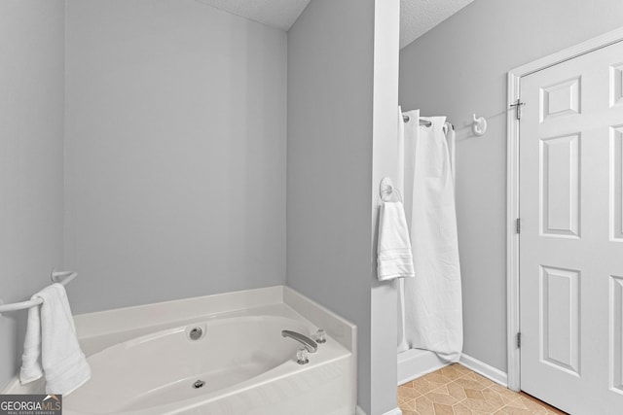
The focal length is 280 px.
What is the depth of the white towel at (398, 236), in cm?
132.3
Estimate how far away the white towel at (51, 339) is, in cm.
100.7
